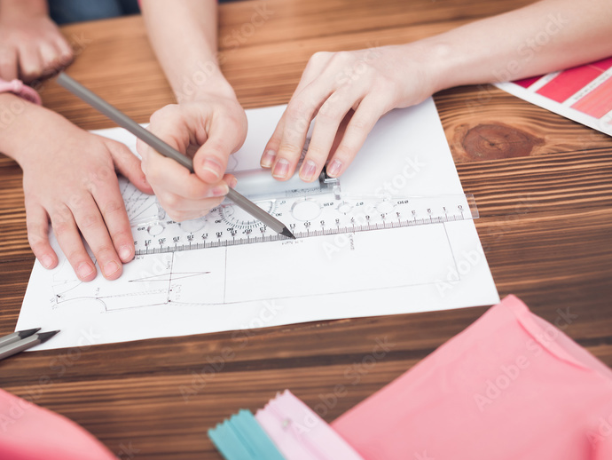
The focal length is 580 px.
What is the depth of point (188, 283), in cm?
38.2
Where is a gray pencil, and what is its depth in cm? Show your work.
Pixel: (164, 148)
Edge pixels: (58, 75), (294, 237)
Size in pixels = √((294 - 58)² + (237 - 75)²) = 286 px
Actual size ≈ 17.0 cm
Distance from the camera = focal length · actual size / size in pixels = 580 · 17.0 / 286 = 34.5 cm
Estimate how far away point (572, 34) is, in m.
0.444
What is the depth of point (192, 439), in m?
0.321
